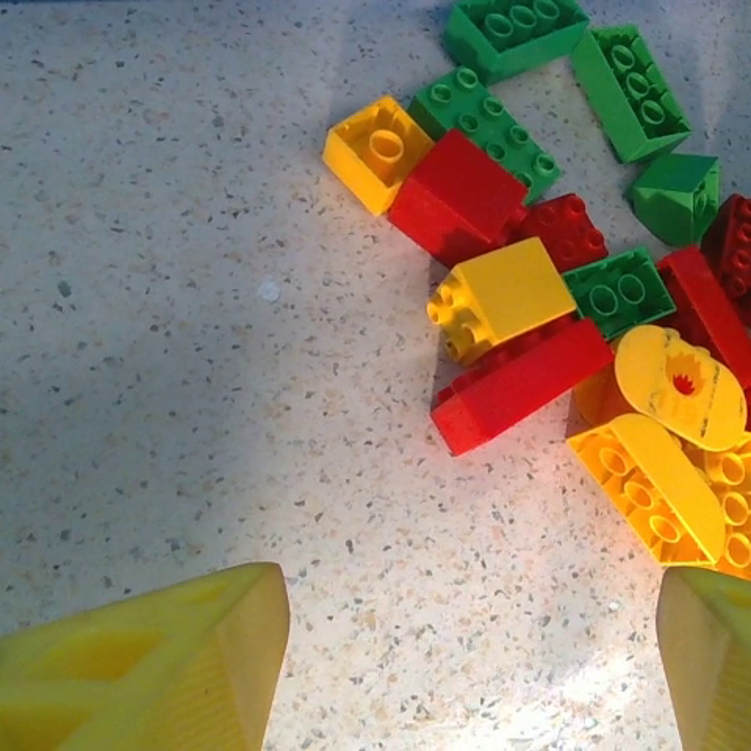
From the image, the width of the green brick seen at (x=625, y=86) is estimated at 3.9cm.
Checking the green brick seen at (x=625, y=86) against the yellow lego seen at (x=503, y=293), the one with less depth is the yellow lego.
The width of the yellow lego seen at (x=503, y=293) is 3.1cm.
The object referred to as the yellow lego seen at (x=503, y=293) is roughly 4.8cm long.
